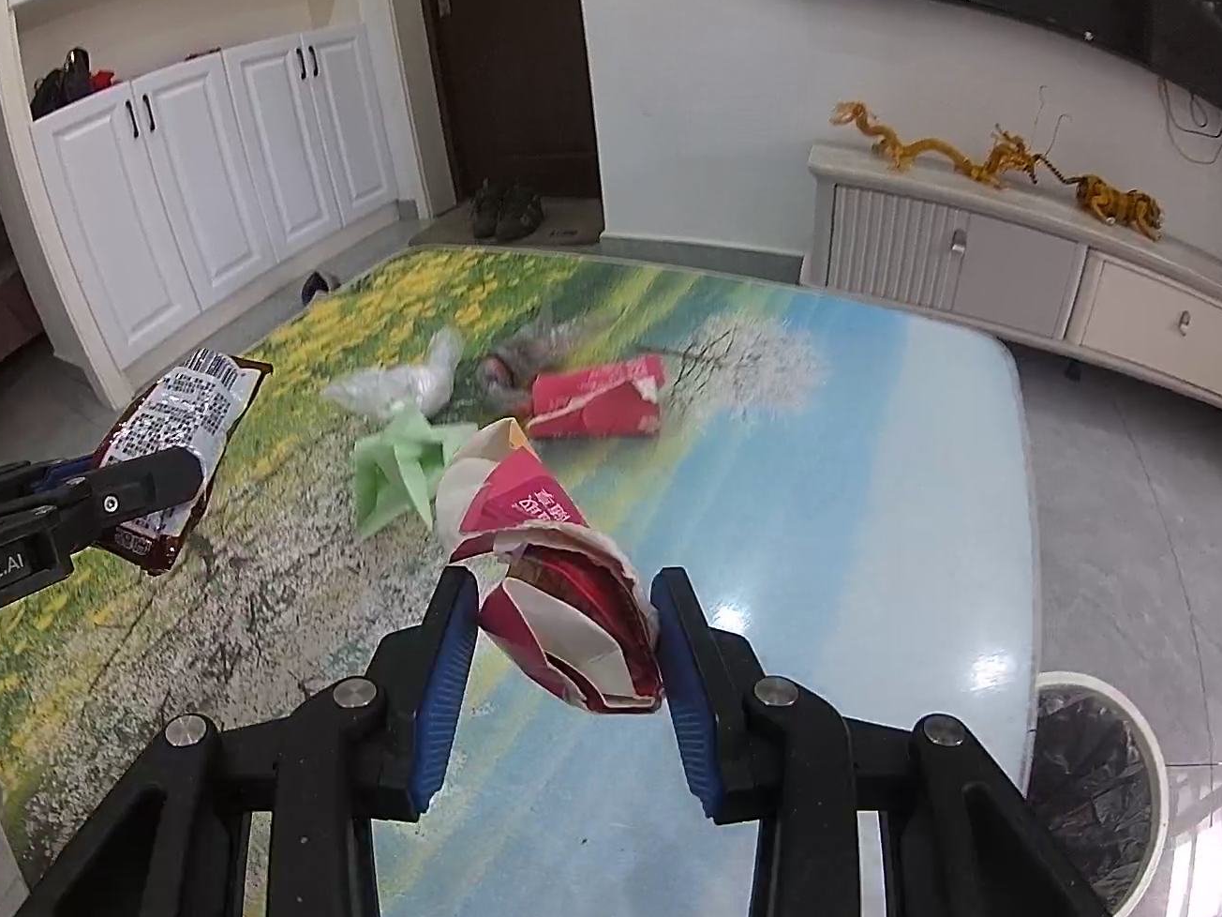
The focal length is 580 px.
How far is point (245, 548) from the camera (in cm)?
26.5
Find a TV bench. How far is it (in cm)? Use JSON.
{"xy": [1041, 265], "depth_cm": 82.3}
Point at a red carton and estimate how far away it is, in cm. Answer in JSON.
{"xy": [596, 398], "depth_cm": 28.2}
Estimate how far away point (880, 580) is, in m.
0.208
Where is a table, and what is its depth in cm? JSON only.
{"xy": [854, 462], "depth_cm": 26.3}
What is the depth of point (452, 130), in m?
2.257
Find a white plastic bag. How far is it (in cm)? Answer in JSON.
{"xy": [406, 385], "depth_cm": 31.4}
